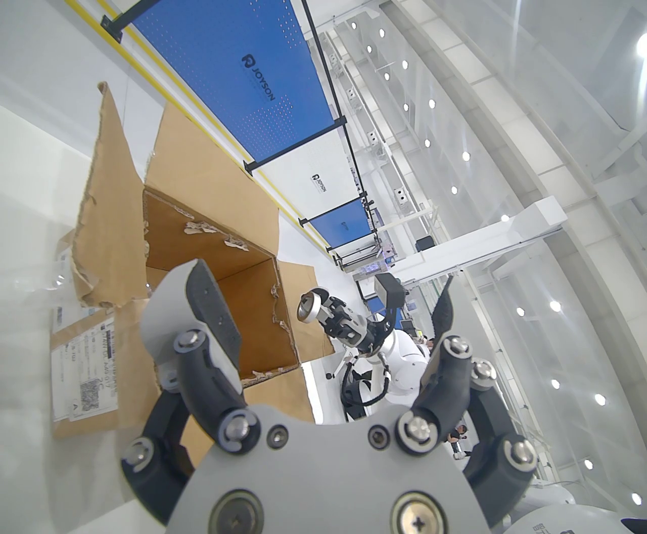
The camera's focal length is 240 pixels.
How far apart are the spot at (84,76) and the spot at (557,54) in real space, point to point? Use meters.

~6.16 m.

Out of the spot at (273,15) and the spot at (557,54), which is closer in?

The spot at (273,15).

Say the depth of the spot at (463,175). Use meters.

~5.84 m.

Camera distance of the spot at (84,76)? Use meters.

~1.05 m.

What's the distance to the spot at (578,201) from the camera position? Use meters.

~3.99 m.

Please verify whether the lens is less than 4 m from the spot at (419,216). (yes/no)

No.

Could you check if the spot at (310,35) is closer to the camera than 0.97 m? (yes/no)

No.

what is distance between the spot at (578,201) and the spot at (463,175)
Use meters.

~2.43 m.

